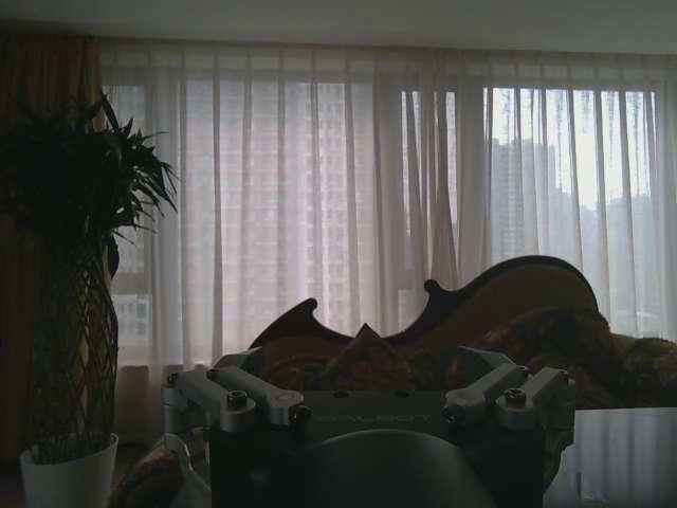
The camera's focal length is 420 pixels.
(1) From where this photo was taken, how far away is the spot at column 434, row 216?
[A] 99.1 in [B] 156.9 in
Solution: [A]
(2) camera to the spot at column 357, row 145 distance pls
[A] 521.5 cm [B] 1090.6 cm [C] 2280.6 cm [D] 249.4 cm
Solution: [D]
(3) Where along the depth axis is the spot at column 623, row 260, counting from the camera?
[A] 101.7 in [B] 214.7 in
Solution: [A]
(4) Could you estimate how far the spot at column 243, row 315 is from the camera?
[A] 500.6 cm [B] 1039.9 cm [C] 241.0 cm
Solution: [C]
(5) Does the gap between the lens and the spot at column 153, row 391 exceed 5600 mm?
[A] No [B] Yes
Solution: [A]
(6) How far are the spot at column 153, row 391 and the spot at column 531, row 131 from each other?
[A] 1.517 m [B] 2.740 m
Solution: [B]
